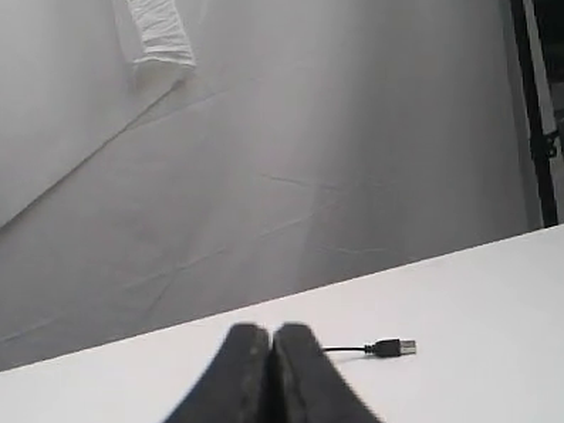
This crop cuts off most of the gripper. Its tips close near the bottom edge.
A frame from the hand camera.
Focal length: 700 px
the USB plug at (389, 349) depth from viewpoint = 52 cm
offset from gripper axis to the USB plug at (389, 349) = 10 cm right / 20 cm down
